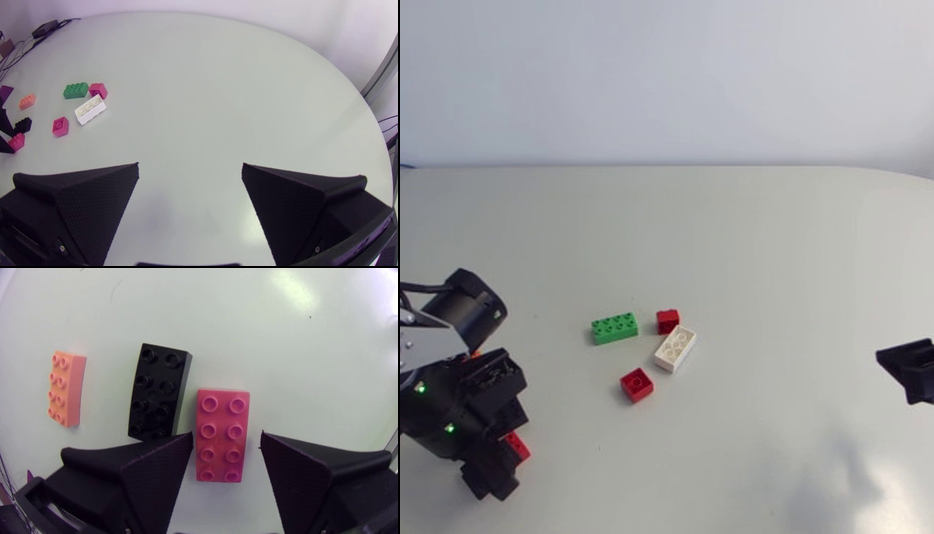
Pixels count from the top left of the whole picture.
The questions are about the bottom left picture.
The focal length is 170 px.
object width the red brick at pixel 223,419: 0.035 meters.
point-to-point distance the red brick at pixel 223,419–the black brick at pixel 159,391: 0.046 meters.
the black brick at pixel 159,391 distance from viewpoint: 0.097 meters.
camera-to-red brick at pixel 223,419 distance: 0.115 meters.
